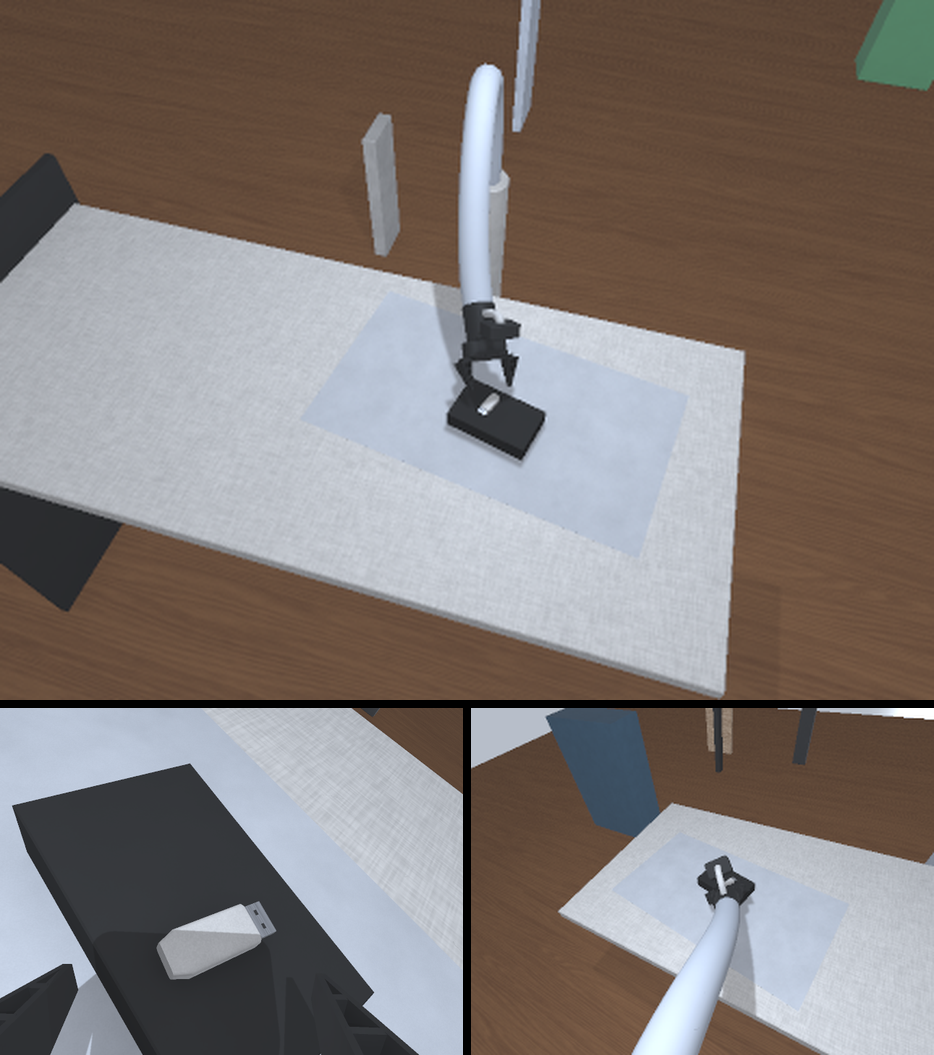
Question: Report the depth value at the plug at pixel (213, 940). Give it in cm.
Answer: The depth is 11.4 cm.

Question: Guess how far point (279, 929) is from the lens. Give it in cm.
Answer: It's 13.7 cm away.

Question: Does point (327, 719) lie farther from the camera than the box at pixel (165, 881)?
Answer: Yes.

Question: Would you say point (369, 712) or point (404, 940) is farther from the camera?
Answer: The more distant is point (369, 712).

